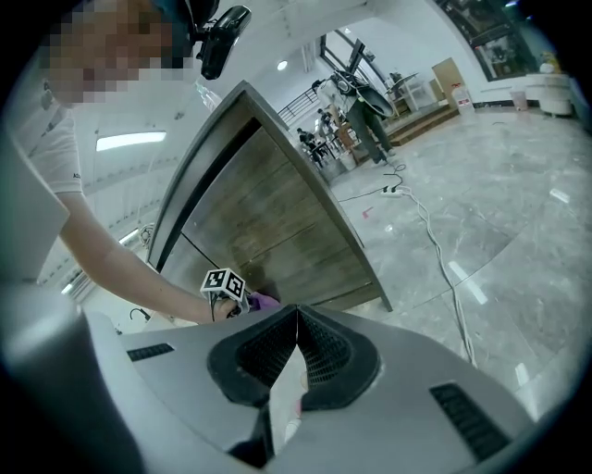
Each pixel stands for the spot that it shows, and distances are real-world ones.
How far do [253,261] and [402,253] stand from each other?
659mm

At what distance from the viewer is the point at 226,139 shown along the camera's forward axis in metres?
0.217

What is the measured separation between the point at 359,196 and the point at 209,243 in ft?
4.538

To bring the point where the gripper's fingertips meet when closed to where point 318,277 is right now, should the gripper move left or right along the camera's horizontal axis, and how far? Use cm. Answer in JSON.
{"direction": "right", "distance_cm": 6.6}

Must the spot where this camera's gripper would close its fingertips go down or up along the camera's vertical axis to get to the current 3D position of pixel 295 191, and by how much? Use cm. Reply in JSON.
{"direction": "up", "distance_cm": 14.3}

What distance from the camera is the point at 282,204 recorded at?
279 mm

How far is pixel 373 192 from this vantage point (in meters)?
1.200

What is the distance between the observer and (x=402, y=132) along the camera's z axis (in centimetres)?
173.2

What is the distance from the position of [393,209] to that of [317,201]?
2.790ft

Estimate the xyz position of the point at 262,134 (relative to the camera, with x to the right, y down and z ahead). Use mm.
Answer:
(-62, -183, 213)

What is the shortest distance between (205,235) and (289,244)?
23.6 centimetres

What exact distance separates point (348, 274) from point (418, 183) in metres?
1.049

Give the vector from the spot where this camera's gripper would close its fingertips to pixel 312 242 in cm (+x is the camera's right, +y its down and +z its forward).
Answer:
(4.1, -4.3, 21.2)

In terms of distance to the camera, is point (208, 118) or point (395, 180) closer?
point (208, 118)

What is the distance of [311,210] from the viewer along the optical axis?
0.279 meters

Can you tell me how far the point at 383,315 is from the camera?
447 millimetres

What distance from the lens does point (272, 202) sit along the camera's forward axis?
0.280 meters

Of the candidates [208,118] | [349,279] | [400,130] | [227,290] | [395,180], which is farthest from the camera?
[400,130]

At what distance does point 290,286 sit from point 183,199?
0.383m

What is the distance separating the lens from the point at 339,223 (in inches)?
11.18

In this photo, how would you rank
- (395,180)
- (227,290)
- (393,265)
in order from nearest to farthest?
(227,290) → (393,265) → (395,180)

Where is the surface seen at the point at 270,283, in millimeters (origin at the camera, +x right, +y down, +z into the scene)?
(-82, 142, 417)

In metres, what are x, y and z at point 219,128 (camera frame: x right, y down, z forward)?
(-0.147, -0.208, 0.206)

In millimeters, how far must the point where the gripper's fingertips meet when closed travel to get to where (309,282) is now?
299

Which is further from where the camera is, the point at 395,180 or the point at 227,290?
the point at 395,180

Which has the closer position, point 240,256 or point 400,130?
point 240,256

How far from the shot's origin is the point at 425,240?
1.735 feet
